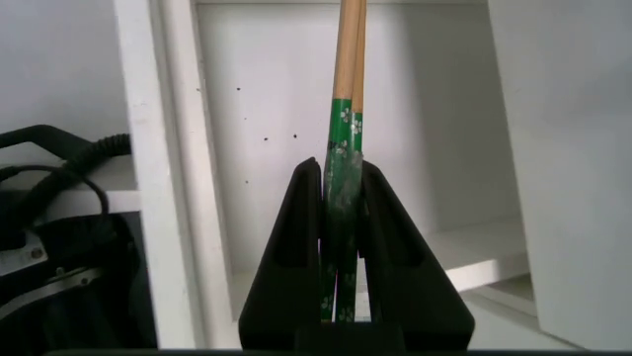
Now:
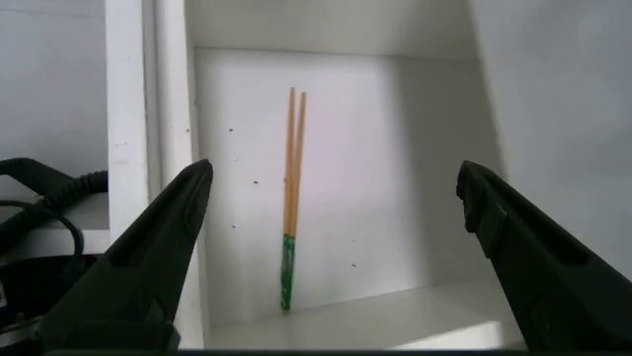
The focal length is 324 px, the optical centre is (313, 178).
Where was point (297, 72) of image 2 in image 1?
[301, 25]
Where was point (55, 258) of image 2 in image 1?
[85, 218]
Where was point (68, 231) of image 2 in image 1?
[94, 193]
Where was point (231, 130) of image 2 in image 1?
[239, 88]
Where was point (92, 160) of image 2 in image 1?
[105, 125]
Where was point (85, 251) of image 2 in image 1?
[111, 211]
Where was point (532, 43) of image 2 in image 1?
out of view
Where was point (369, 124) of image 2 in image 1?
[376, 76]
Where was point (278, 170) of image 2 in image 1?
[287, 126]
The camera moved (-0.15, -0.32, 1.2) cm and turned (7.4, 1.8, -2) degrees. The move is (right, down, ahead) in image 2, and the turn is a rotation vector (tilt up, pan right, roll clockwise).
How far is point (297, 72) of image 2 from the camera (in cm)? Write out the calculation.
Match in image 1: (301, 25)
Lens distortion: small
With the camera's turn undone = (301, 25) rotated by (-7.4, -1.8, 2) degrees = (296, 73)
Parallax in x = 296 - 297 = -1 px, too small to triangulate
Depth ≈ 36.7 cm
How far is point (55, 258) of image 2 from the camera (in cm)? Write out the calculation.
Match in image 1: (85, 218)
Lens distortion: small
With the camera's turn undone = (85, 218) rotated by (-7.4, -1.8, 2) degrees = (62, 254)
Parallax in x = 62 - 55 = 7 px, too small to triangulate
Depth ≈ 39.5 cm
